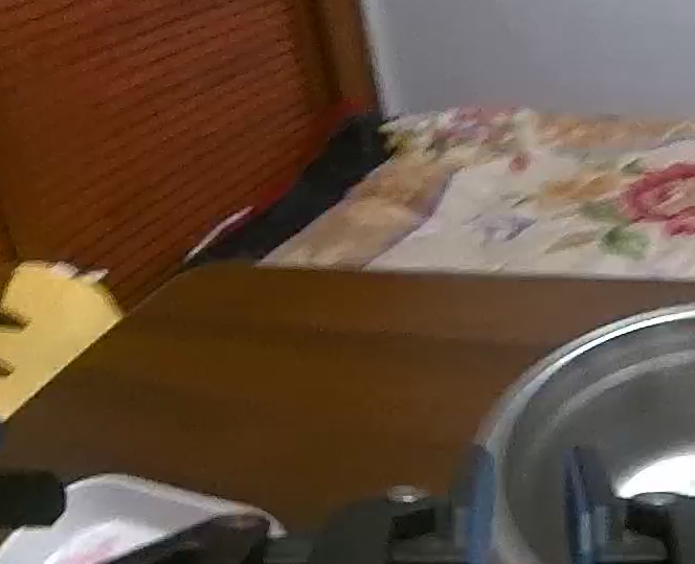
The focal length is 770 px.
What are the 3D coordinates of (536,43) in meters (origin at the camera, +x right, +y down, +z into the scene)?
(0.542, -0.715, 2.190)

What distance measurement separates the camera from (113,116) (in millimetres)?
1105

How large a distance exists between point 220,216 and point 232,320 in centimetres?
79.2

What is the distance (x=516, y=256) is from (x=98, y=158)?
0.626 metres

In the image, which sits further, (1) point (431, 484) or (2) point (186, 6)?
(2) point (186, 6)

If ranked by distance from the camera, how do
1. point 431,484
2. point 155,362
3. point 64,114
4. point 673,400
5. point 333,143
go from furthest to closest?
point 333,143
point 64,114
point 155,362
point 431,484
point 673,400

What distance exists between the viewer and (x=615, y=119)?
4.867 ft

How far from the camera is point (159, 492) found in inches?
13.30

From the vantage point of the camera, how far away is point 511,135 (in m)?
1.463

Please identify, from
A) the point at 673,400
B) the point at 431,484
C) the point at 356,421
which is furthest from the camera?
the point at 356,421

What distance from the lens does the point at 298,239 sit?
47.73 inches

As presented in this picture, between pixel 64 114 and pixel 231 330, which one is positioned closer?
pixel 231 330

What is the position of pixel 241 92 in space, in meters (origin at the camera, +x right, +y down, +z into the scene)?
(-0.195, -0.327, 1.332)

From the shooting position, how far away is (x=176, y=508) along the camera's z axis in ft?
1.087

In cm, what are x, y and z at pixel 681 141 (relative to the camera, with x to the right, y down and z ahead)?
(60.8, -26.3, 132.0)

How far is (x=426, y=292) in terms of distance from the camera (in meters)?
0.504

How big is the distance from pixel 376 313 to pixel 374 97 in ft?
6.913

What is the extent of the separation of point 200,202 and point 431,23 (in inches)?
53.87

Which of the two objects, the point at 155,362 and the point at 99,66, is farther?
the point at 99,66

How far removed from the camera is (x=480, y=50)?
2.301 m

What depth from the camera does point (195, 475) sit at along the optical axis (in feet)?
1.312

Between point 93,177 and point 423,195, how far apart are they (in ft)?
1.820

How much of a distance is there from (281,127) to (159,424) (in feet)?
3.429
